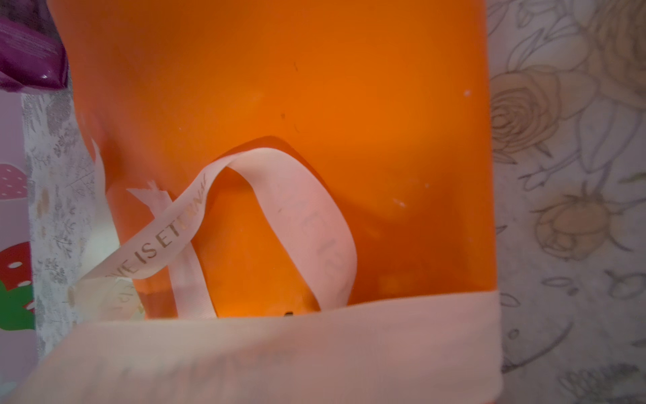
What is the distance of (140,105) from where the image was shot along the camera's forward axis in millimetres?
143

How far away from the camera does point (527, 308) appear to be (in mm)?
78

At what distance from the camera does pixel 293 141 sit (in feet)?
0.307

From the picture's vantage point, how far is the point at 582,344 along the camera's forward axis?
7.2 cm

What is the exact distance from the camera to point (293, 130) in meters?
0.093

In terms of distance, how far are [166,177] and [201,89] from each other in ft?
0.200

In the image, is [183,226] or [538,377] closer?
[538,377]

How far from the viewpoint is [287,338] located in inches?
2.27

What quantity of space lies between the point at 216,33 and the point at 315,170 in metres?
0.080

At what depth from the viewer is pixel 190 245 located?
0.138 meters

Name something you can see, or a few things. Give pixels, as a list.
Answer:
- cream printed ribbon [307,216]

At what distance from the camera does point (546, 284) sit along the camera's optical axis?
0.248 ft

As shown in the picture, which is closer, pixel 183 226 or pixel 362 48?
pixel 362 48

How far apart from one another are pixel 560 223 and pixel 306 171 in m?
0.087

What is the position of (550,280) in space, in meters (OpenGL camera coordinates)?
(0.077, -0.026, -0.075)

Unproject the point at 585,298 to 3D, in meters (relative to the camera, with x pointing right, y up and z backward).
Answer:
(0.084, -0.030, -0.071)

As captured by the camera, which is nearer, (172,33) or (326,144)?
(326,144)

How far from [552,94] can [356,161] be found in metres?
0.066
